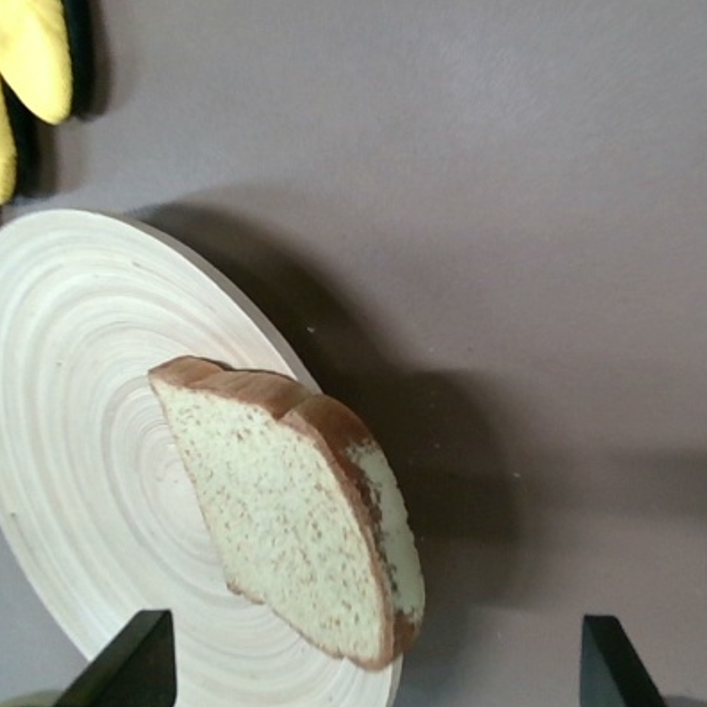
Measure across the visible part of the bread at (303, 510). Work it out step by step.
Real size ≈ 11.2 cm
Edges: (249, 370), (364, 668)
Size in the image = sqrt((364 - 249)^2 + (668 - 370)^2) = 319 px
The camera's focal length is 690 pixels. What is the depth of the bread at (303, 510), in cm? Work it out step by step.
Depth = focal length * real size / size in the image = 690 * 11.2 / 319 = 24.2 cm
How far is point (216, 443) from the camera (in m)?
0.27
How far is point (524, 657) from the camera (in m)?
0.28
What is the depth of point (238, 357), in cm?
27.2
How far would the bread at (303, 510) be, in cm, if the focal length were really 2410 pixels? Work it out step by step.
Depth = focal length * real size / size in the image = 2410 * 11.2 / 319 = 84.6 cm
